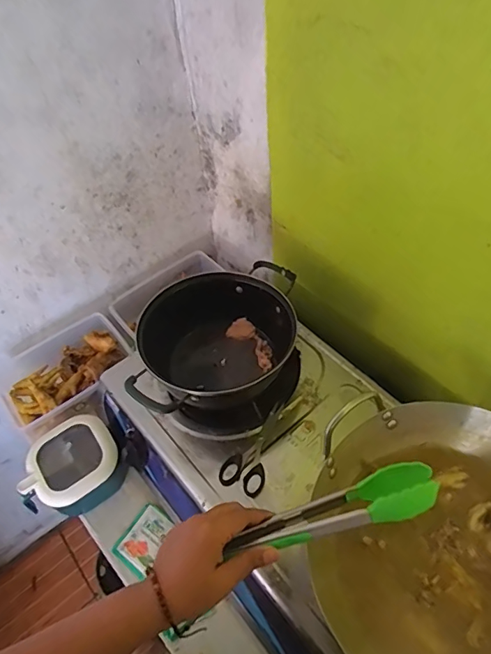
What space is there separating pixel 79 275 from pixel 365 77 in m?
0.616

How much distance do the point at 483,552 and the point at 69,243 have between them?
2.584 feet

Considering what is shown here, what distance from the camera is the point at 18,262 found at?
82.0 centimetres

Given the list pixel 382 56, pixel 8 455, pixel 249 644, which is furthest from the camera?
pixel 8 455

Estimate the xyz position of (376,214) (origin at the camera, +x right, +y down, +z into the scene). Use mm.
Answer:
(184, -158, 666)

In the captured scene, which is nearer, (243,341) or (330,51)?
(330,51)

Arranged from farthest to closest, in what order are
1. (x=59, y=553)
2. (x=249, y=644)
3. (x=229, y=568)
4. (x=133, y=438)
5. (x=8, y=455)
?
(x=59, y=553) > (x=8, y=455) > (x=133, y=438) > (x=249, y=644) > (x=229, y=568)

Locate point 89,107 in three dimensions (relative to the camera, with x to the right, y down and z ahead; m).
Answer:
(-0.240, -0.338, 0.734)

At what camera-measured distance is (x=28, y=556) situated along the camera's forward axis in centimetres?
131.6

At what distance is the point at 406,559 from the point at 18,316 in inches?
29.48

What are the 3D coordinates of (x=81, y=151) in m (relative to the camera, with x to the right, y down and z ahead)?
(-0.265, -0.284, 0.771)

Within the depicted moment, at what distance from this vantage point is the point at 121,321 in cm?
96.9

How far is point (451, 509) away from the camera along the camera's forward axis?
0.606 metres

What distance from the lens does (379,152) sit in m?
0.603

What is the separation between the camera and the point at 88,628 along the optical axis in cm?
39.9

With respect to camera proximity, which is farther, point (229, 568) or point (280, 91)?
point (280, 91)

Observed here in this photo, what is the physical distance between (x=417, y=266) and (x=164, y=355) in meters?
0.421

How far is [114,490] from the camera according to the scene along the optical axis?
773mm

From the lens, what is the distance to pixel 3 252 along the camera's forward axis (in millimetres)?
790

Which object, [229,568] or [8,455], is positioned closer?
[229,568]

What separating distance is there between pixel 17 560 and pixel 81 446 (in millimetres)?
801

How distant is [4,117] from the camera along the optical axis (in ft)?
2.218

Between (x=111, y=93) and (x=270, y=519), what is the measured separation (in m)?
0.657
